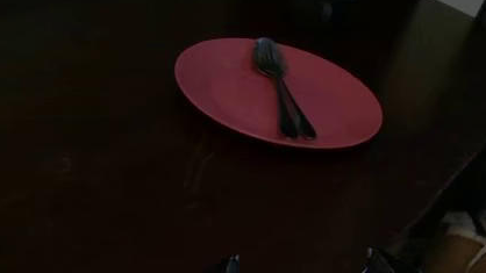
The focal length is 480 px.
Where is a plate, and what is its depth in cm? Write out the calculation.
Position in the image: (218, 77)
Edge pixels: (176, 64), (381, 123)
Span in the image = √((381 − 176)² + (123 − 64)²) = 213 px
Physical span ≈ 21.0 cm
Distance from the camera = focal length × physical span ÷ span in the image = 480 × 21.0 ÷ 213 = 47.3 cm
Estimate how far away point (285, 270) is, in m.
0.325
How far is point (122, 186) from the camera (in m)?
0.347
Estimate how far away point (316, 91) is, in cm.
51.8
